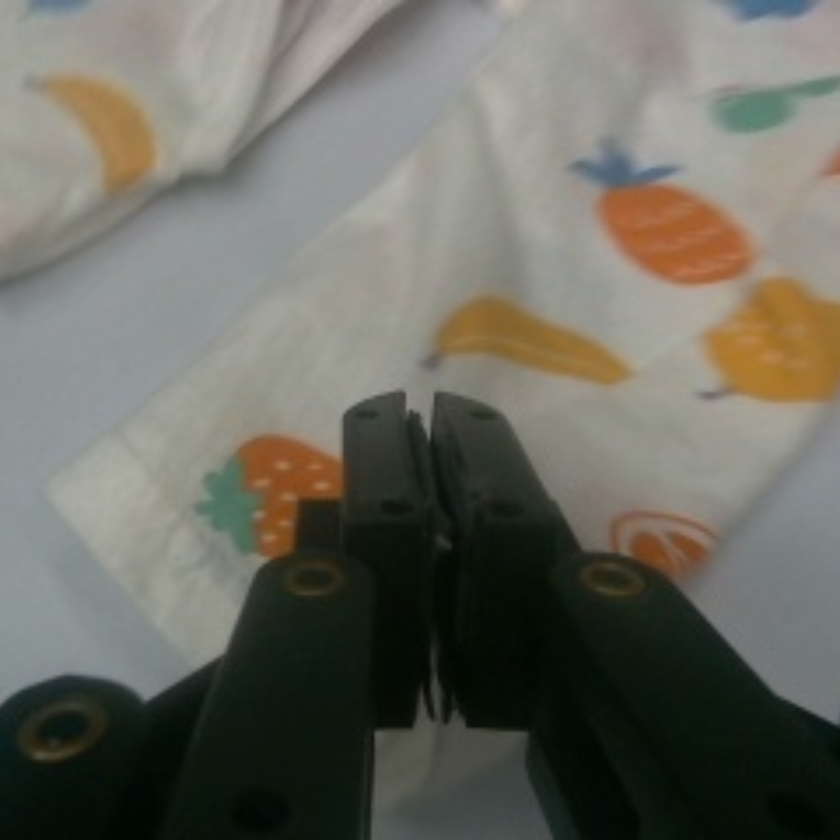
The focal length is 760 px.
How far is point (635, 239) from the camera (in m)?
0.167
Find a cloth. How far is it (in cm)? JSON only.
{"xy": [617, 264], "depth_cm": 16.4}
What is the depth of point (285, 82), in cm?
19.1
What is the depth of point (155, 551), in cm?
11.9
